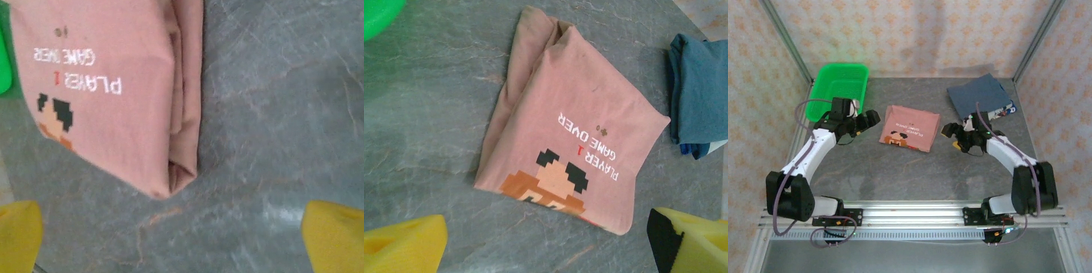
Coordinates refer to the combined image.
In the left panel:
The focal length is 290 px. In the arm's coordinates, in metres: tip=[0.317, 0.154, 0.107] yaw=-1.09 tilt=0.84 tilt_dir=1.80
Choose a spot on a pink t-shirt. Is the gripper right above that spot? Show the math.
Pink t-shirt: at (104, 55)
Where the gripper would land: (300, 139)
Offset right in the picture ≈ -0.130 m
Offset up in the picture ≈ 0.037 m
Picture right, in the arm's axes = (cos(yaw), sin(yaw)) = (cos(-1.09), sin(-1.09)) = (0.462, -0.887)
Picture up, in the arm's axes = (-sin(yaw), cos(yaw)) = (0.887, 0.462)
Move = offset right × picture right + offset up × picture up = -0.130 × (0.462, -0.887) + 0.037 × (0.887, 0.462) = (-0.027, 0.132) m
New position = tip + move = (0.317, 0.154) + (-0.027, 0.132) = (0.290, 0.286) m
Distance to move = √((-0.027)² + 0.132²) = 0.135 m
Lined up (within 0.02 m)? 0.135 ≥ 0.02, so no
